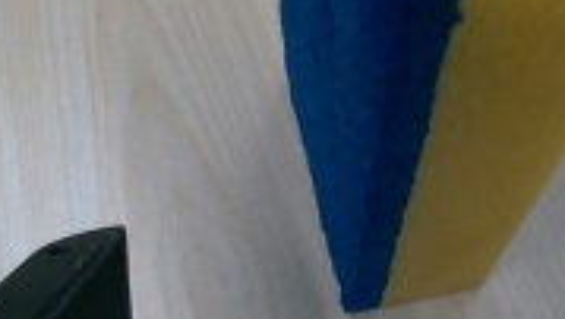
(1) How much is the distance from the sponge near (490, 42) to the spot at pixel (389, 194)? Measure in cm. Leave out the unit.
Solution: 3.4
(2) What distance separates the sponge near (490, 42) from the camera? Measure in cm. Leave out the unit.
Solution: 7.1
(3) Judge whether the spot at pixel (348, 4) lies more than 19 centimeters away from the camera. True or false?
Solution: False.
(4) Taking the spot at pixel (399, 165) as the reference, how far behind it is the spot at pixel (83, 118) in depth? Measure in cm. Leave out the unit.
Solution: 9.5
(5) Tell me the distance from the camera to the spot at pixel (222, 168). Measure in cm. Leave out the unit.
Solution: 17.7
(6) I want the one farther from the camera, the spot at pixel (509, 273) or the spot at pixel (389, 194).
Solution: spot at pixel (509, 273)
